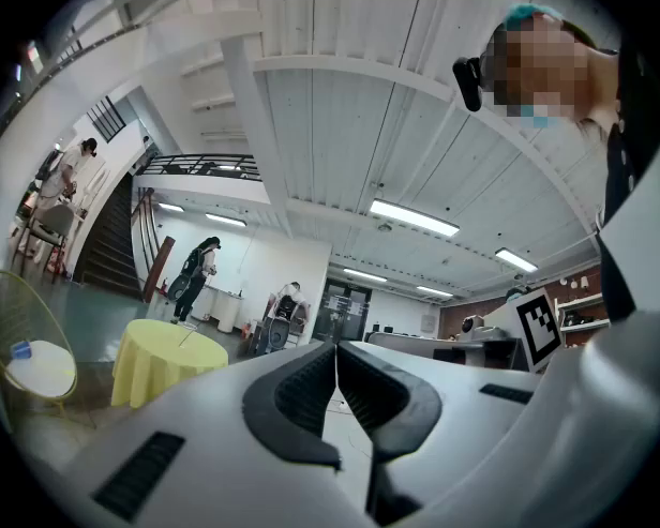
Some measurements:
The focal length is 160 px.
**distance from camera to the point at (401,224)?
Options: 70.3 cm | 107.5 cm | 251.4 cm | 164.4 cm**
251.4 cm

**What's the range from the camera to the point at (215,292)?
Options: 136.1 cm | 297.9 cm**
297.9 cm

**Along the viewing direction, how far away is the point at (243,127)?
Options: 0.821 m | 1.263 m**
1.263 m

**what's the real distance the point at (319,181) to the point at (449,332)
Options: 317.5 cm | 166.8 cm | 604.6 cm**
604.6 cm

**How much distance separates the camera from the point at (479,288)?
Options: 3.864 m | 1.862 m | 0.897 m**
3.864 m

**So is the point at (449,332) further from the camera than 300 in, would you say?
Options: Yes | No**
No

